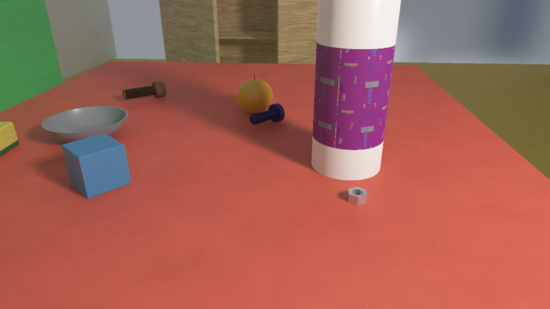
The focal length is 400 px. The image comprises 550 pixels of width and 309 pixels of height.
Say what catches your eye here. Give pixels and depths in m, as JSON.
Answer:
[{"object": "bowl", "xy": [85, 122], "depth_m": 0.630}, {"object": "bolt", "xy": [271, 114], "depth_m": 0.641}, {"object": "nut", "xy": [357, 195], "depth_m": 0.424}]

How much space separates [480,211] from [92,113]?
57.0 centimetres

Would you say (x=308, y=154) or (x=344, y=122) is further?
(x=308, y=154)

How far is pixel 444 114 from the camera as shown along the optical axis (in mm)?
695

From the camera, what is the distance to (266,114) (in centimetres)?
63.4

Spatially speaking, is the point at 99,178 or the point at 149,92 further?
the point at 149,92

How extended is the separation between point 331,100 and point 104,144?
0.261m

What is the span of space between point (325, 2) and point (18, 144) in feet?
1.557

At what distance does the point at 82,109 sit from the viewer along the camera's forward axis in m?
0.634

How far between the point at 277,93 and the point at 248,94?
0.157 m

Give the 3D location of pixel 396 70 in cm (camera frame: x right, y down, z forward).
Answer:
(30.7, -21.1, 99.9)

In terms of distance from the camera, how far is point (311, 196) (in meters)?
0.443

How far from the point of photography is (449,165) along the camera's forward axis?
0.512 meters

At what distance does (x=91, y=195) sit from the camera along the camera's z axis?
17.27 inches

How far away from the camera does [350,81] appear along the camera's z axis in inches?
16.80

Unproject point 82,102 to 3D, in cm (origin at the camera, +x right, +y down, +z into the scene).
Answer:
(-37.1, -10.1, 76.3)

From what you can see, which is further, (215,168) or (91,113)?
(91,113)

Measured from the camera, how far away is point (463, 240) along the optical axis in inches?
14.59
